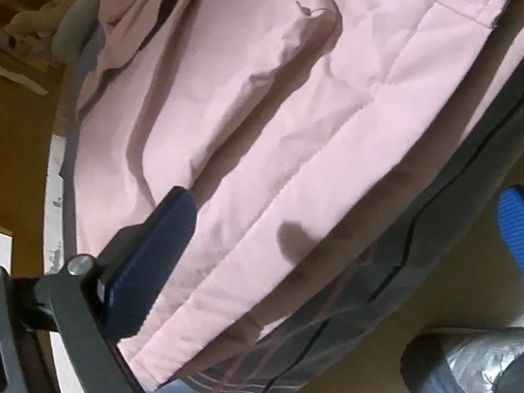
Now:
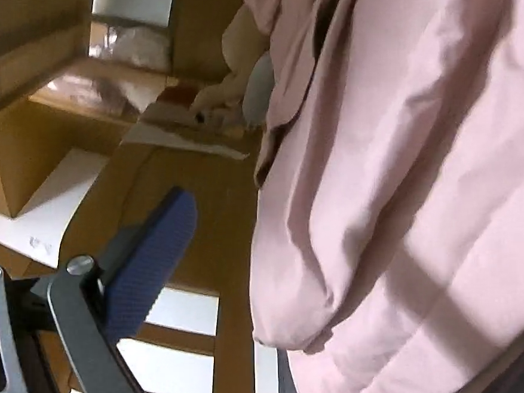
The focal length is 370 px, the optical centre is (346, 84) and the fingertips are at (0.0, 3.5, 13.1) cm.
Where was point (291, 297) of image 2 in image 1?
[123, 216]
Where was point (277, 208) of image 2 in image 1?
[104, 142]
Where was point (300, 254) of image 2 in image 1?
[135, 181]
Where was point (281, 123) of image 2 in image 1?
[113, 67]
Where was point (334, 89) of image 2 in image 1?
[175, 48]
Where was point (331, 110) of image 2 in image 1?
[170, 65]
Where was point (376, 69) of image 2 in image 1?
[223, 42]
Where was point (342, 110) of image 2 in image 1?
[181, 68]
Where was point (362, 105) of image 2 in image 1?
[205, 68]
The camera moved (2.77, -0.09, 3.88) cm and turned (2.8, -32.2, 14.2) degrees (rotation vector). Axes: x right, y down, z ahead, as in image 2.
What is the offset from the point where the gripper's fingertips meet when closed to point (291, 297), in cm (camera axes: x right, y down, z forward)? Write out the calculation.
Match in image 1: (123, 216)
Lens distortion: too large to triangulate
Depth by eye ≈ 13.1 cm
Right of the camera ≈ -2.3 cm
Down from the camera ≈ 8.6 cm
Offset = (right, down, depth) − fingertips = (-2.3, 8.6, 13.1) − (0.0, 3.5, 13.1) = (-2.3, 5.1, 0.0) cm
Would closing now pinch that exact spot? no
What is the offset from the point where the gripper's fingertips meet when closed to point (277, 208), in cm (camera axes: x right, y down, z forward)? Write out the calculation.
Match in image 1: (104, 142)
Lens distortion: too large to triangulate
Depth by eye ≈ 19.8 cm
Right of the camera ≈ -3.9 cm
Down from the camera ≈ 7.0 cm
Offset = (right, down, depth) − fingertips = (-3.9, 7.0, 19.8) − (0.0, 3.5, 13.1) = (-3.9, 3.5, 6.7) cm
Would closing now pinch that exact spot? no
